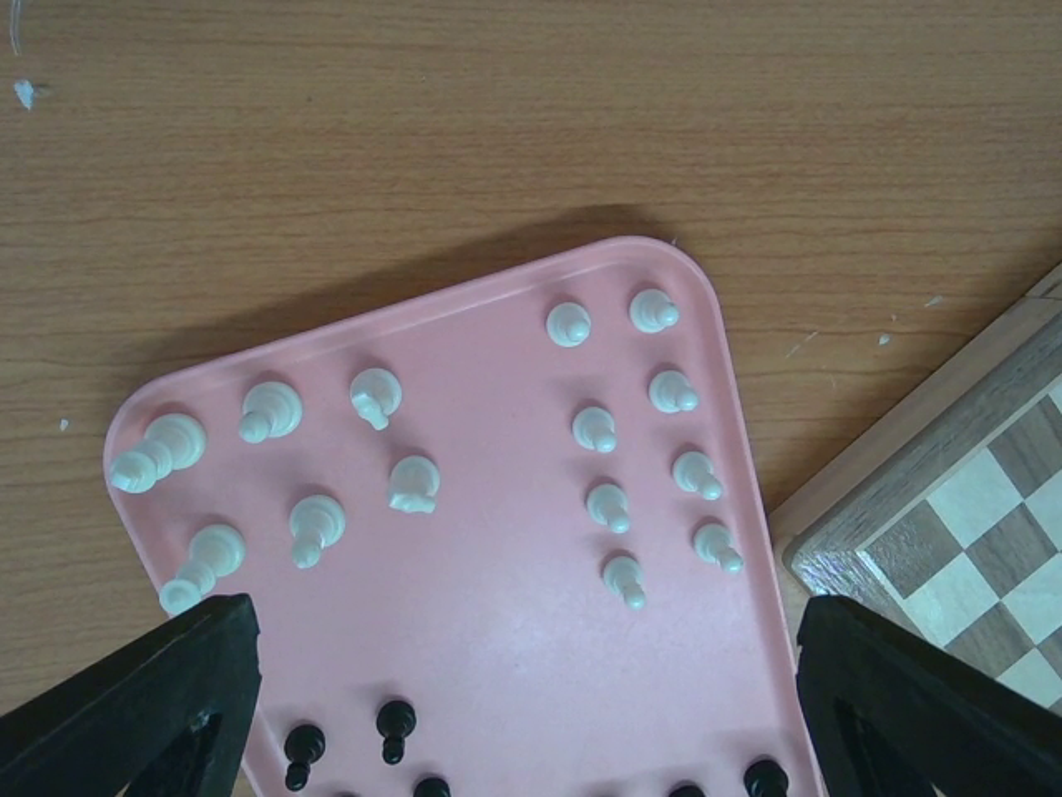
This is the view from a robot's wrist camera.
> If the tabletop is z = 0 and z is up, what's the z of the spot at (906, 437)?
~2.0 centimetres
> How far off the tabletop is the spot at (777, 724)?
~0.0 centimetres
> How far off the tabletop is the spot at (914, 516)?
~2.5 centimetres
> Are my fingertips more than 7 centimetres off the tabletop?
Yes
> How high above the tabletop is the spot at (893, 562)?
~2.4 centimetres
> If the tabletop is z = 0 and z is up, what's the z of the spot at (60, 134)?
~0.0 centimetres
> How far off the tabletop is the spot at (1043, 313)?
~1.7 centimetres
